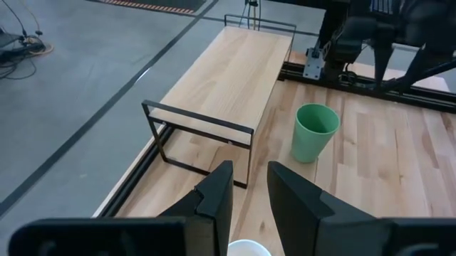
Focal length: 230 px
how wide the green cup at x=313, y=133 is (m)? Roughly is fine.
0.07
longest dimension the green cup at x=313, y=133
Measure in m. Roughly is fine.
0.13
